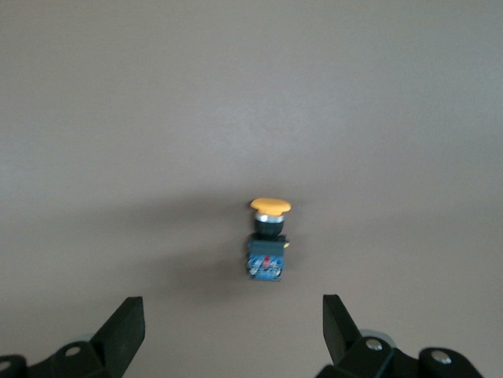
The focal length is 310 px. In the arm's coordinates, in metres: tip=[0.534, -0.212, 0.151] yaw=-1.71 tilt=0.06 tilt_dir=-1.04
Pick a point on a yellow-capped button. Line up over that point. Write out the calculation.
Yellow-capped button: at (266, 236)
Where the gripper would land: (234, 235)
Offset right in the picture ~ 0.033 m
Offset up in the picture ~ 0.003 m
Picture right, in the arm's axes = (cos(yaw), sin(yaw)) = (cos(-1.71), sin(-1.71)) = (-0.139, -0.990)
Picture up, in the arm's axes = (-sin(yaw), cos(yaw)) = (0.990, -0.139)
Move = offset right * picture right + offset up * picture up = 0.033 * (-0.139, -0.990) + 0.003 * (0.990, -0.139) = (-0.002, -0.033) m
Goal = tip + move = (0.534, -0.212) + (-0.002, -0.033) = (0.532, -0.245) m
Distance to move = sqrt((-0.002)**2 + (-0.033)**2) = 0.033 m
Lined up before moving (within 0.02 m)? 0.033 >= 0.02, so no
